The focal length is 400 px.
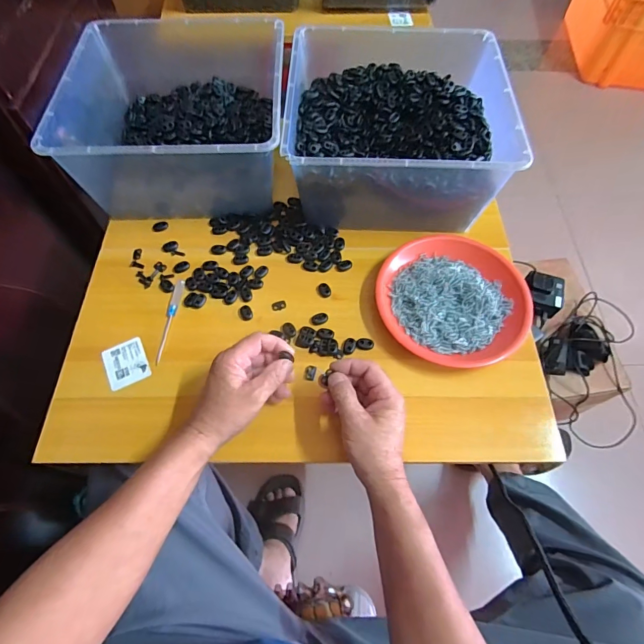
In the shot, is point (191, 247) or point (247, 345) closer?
point (247, 345)

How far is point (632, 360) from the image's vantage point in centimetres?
130.2

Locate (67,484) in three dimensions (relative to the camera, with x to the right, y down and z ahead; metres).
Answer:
(-0.380, 0.243, 0.600)

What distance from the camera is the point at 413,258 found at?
0.560 metres

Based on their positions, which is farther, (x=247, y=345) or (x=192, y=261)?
(x=192, y=261)

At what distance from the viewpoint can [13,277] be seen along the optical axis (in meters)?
0.578

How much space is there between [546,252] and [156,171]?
1.217 metres

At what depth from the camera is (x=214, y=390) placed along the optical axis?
1.347 ft

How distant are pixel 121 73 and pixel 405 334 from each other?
2.089 feet

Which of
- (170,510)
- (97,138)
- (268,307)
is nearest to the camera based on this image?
(170,510)

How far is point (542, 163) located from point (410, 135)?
1.294m

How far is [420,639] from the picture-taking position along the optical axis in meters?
0.325

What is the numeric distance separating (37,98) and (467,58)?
0.616 metres

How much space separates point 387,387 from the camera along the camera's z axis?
41.6 cm

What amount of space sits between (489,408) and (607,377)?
1.574 feet

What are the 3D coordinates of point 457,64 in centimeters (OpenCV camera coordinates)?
(21.5, -40.8, 63.7)

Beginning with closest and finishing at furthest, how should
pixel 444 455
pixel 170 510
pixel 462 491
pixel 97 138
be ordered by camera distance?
pixel 170 510, pixel 444 455, pixel 97 138, pixel 462 491

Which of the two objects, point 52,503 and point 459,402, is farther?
point 52,503

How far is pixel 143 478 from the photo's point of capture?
0.374m

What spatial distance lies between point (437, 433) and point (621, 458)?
82.0 cm

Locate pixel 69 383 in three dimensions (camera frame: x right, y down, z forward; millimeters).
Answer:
(-306, 74, 488)

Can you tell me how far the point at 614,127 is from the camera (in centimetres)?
168.1

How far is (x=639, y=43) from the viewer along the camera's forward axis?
4.898 ft
